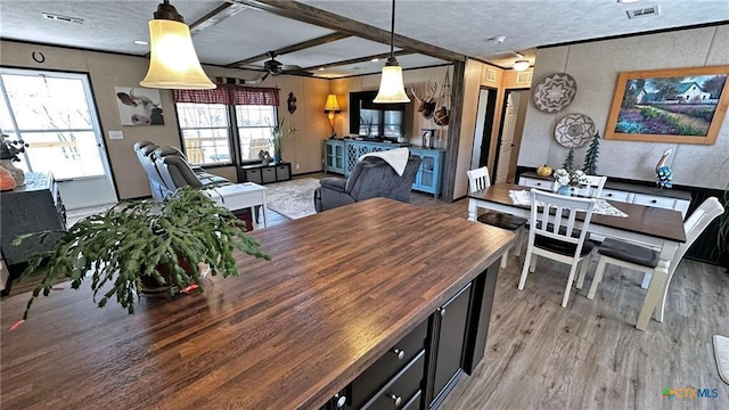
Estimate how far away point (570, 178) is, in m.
2.64
